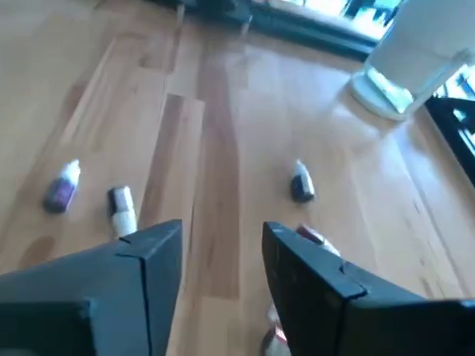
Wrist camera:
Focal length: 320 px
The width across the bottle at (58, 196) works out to 0.8 inches.
